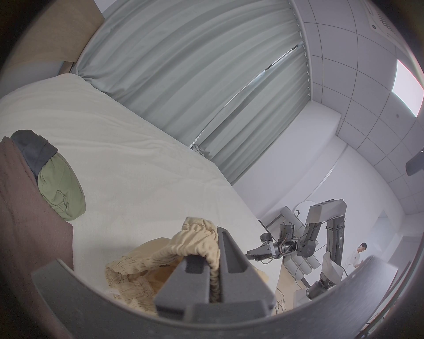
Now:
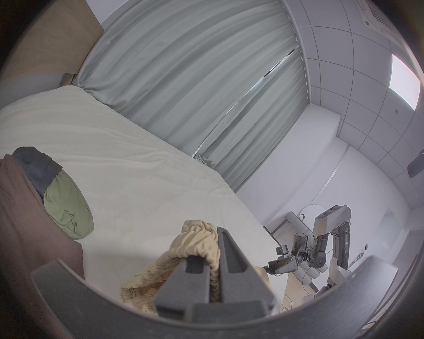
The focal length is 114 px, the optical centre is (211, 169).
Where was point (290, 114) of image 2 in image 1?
[290, 110]
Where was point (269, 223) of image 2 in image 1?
[264, 217]
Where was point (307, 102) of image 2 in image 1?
[308, 98]
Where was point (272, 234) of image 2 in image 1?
[267, 227]
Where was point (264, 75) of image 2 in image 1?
[266, 69]
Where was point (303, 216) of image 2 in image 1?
[297, 212]
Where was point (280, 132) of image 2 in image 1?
[279, 127]
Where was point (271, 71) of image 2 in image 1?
[273, 65]
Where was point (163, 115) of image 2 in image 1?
[161, 104]
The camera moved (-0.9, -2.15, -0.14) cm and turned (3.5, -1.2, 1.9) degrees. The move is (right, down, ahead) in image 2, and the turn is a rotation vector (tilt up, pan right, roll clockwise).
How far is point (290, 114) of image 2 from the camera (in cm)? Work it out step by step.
Match in image 1: (290, 110)
Lens distortion: too large to triangulate
Depth ≈ 176.3 cm
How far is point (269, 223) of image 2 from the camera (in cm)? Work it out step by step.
Match in image 1: (264, 217)
Lens distortion: too large to triangulate
Depth ≈ 216.0 cm
